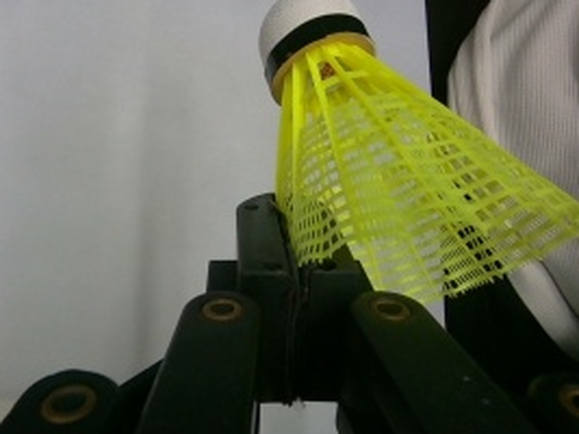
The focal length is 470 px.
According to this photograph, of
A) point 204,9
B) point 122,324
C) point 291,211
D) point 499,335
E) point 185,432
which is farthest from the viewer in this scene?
point 499,335

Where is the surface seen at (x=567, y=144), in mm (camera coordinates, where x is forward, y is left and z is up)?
(320, -174, 46)

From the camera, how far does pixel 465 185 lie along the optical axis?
3.55 inches

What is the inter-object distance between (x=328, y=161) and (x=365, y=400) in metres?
0.043

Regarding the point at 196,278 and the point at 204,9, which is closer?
the point at 196,278

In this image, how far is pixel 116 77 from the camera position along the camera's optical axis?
28.8 centimetres

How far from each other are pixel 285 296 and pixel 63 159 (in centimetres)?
24.2

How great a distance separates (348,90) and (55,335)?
238 millimetres

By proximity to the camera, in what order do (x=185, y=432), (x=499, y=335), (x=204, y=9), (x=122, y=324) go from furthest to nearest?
(x=499, y=335) → (x=204, y=9) → (x=122, y=324) → (x=185, y=432)

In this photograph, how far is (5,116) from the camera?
273mm

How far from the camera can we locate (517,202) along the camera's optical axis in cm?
9.0

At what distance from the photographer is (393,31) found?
31.7 cm

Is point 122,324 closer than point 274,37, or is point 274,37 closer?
point 274,37

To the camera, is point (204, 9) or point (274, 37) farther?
point (204, 9)

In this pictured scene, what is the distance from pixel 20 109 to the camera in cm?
27.5

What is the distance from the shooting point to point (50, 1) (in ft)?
0.950

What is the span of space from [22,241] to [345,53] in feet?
0.798

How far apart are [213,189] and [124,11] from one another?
0.433ft

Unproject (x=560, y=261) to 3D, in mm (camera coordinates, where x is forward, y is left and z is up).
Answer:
(326, -174, -29)

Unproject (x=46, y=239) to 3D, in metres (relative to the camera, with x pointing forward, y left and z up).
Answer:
(0.265, 0.145, -0.014)

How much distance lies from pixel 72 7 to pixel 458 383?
0.322m

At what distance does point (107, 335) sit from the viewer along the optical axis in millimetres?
262

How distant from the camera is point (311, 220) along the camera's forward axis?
93 millimetres
